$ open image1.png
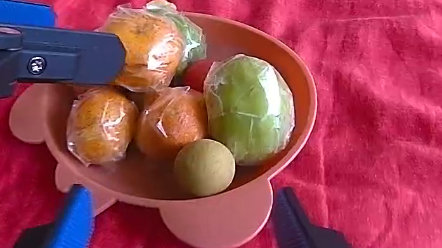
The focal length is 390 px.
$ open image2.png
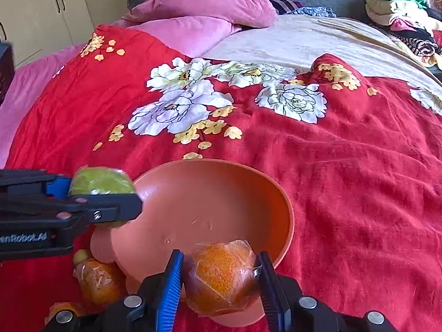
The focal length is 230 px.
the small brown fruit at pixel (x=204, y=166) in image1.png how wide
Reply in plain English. The small brown fruit at pixel (x=204, y=166) in image1.png: about 0.027 meters.
